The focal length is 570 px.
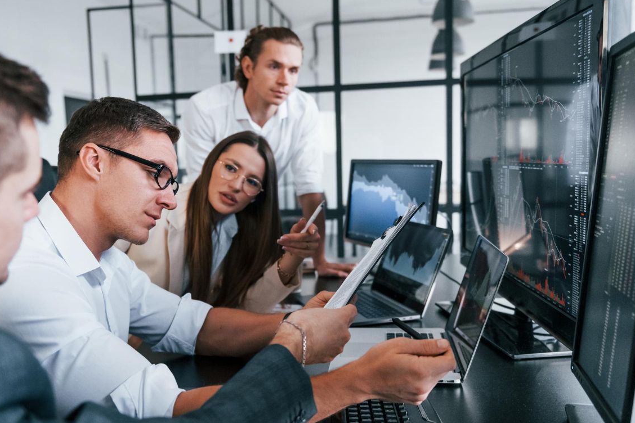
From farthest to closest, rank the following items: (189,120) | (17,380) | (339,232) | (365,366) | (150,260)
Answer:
(339,232)
(189,120)
(150,260)
(365,366)
(17,380)

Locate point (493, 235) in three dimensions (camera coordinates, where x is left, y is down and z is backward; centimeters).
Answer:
(-44, 6, -144)

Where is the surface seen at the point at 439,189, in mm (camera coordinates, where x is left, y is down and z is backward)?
(-398, -71, -1890)

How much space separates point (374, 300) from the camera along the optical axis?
171cm

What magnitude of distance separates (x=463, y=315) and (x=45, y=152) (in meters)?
5.86

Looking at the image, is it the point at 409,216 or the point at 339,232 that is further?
the point at 339,232

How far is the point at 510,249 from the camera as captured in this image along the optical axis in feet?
4.28

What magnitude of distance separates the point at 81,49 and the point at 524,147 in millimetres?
6727

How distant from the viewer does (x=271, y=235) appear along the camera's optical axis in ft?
6.56

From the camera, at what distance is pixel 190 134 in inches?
108

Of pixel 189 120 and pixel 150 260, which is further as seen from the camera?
pixel 189 120

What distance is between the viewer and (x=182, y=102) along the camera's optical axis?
4.92 meters

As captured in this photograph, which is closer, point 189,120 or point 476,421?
point 476,421

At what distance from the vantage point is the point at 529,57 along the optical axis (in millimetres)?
1161

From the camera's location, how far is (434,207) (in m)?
1.92

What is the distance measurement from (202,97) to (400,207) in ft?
4.03

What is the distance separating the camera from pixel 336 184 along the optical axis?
186 inches

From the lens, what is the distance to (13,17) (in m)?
5.70

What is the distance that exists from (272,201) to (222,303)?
18.1 inches

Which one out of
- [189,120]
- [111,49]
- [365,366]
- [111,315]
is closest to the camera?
[365,366]

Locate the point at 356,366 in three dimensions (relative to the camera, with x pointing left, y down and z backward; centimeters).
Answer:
(-5, 22, -79)

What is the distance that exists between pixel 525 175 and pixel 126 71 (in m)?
6.88

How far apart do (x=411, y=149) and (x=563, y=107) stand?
374cm
